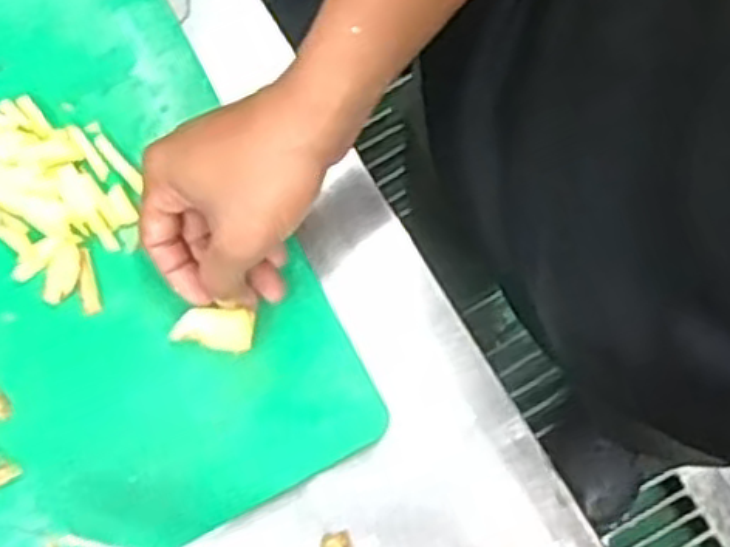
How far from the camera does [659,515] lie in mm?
1169

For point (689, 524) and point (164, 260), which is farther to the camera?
point (689, 524)

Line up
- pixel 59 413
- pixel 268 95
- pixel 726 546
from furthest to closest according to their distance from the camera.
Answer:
pixel 726 546 → pixel 59 413 → pixel 268 95

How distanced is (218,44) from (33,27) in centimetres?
9.4

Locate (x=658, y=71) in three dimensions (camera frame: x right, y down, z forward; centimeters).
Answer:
(9.2, -6.4, 31.5)

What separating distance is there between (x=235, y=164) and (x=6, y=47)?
178mm

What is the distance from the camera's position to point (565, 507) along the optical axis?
1.514 feet

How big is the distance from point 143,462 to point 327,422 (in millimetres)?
86

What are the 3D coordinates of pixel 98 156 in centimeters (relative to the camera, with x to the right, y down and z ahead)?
(-13.1, -5.7, 48.1)

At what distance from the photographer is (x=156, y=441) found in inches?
17.78

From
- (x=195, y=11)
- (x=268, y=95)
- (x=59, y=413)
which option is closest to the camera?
(x=268, y=95)

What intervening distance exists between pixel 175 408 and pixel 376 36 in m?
0.193

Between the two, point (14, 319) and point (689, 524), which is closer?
point (14, 319)

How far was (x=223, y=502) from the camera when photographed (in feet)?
1.459

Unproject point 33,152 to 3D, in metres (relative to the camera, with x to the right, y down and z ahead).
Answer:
(-0.160, -0.059, 0.473)

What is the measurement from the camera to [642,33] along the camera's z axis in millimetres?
313

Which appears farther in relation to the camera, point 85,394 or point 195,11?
point 195,11

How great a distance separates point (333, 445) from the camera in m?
0.454

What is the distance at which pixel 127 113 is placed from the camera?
49.2 cm

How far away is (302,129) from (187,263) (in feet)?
0.308

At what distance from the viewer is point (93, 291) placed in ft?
1.534

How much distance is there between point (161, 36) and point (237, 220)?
154mm

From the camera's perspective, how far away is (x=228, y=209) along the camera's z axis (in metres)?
0.398
